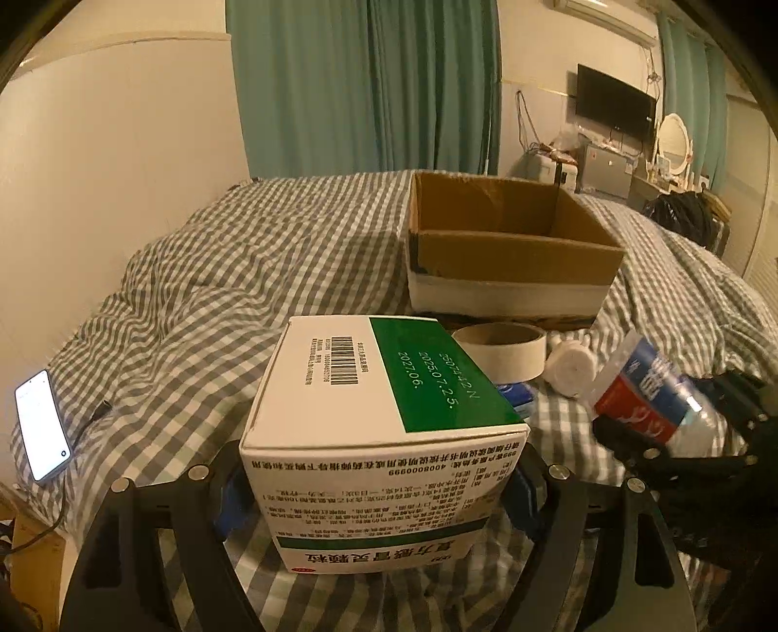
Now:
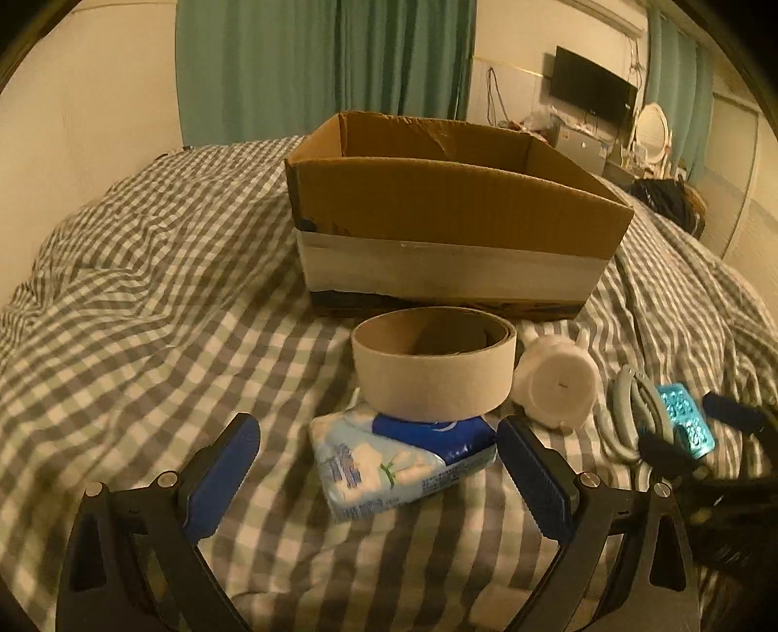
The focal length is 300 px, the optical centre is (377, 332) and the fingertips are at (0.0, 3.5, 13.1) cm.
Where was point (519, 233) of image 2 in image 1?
[549, 275]
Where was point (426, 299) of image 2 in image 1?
[490, 317]
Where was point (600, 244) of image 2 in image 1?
[604, 277]
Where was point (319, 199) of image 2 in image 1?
[430, 255]
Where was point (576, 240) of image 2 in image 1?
[586, 277]
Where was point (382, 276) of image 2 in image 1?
[464, 303]
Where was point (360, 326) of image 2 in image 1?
[453, 334]
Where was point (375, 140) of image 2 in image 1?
[442, 194]
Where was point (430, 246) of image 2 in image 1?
[494, 283]
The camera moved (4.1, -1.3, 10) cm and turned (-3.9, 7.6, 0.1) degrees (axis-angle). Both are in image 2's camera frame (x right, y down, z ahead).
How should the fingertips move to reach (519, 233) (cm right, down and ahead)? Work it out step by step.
Same point in image 1: (549, 275)
Lens distortion: noticeable, but triangulation still works here
With the camera's turn undone = (549, 275) rotated by (3.9, -7.6, -0.1) degrees = (502, 258)
Shift in y = 258 - 233 = 25 px
Pixels from centre = 258 - 332 = -74 px
Depth = (focal length * move down - pixels from centre * move ahead) / shift = (300 * (-1.3) - (-74) * 10) / 25 = (-390 - (-740)) / 25 = 350 / 25 = 14.0 cm
Right of the camera ~ 7.5 cm
Down from the camera ~ -5.2 cm
From the fingertips = (right, down, depth) - fingertips = (7.5, -5.2, 14.0) - (0.0, 3.5, 13.1) = (7.5, -8.7, 0.9) cm
Is that point where the fingertips would close? no
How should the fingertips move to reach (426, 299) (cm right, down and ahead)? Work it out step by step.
Same point in image 1: (490, 317)
Lens distortion: too large to triangulate
Estimated depth ~ 18.7 cm
Right of the camera = (x - centre x) * depth / focal length = (426 - 377) * 18.7 / 300 = 3.1 cm
Down from the camera = (y - centre y) * depth / focal length = (299 - 332) * 18.7 / 300 = -2.1 cm
From the fingertips = (right, down, depth) - fingertips = (3.1, -2.1, 18.7) - (0.0, 3.5, 13.1) = (3.1, -5.6, 5.6) cm
Is that point where the fingertips would close? no
